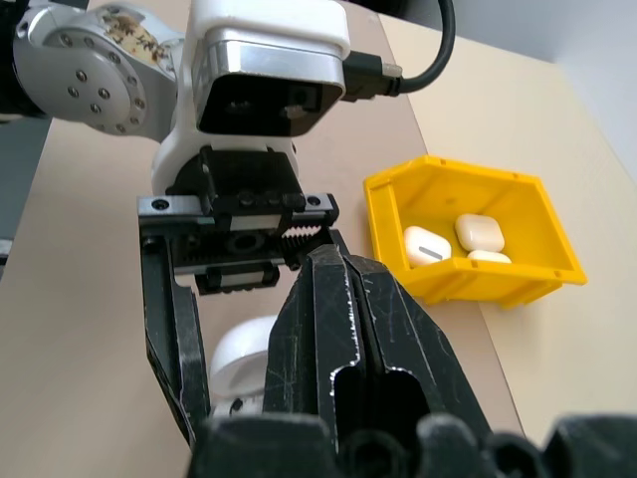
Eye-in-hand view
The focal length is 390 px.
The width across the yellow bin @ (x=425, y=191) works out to 126 mm.
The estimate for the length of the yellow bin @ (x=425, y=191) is 194 mm.
